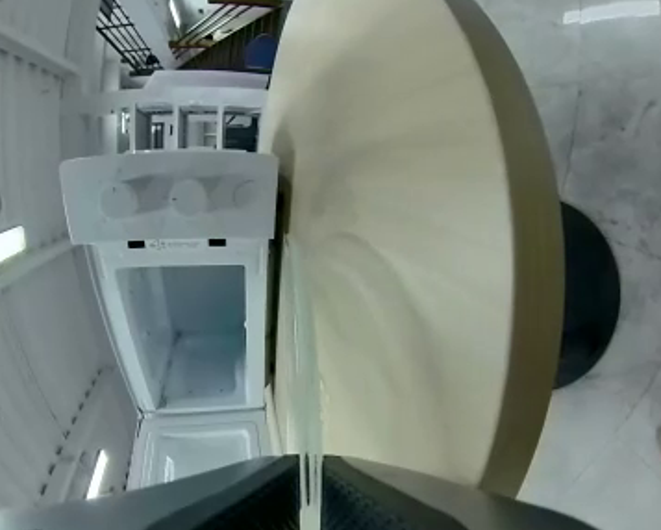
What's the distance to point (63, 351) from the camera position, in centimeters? Approximately 221 cm.
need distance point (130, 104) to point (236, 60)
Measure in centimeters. They're about 282 cm apart.
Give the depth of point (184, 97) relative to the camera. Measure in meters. Its depth is about 2.59 m.
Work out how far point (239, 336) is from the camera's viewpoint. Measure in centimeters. The camera is 64 cm from point (239, 336).
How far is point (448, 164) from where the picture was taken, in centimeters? Depth: 9 cm.
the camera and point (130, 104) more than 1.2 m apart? yep
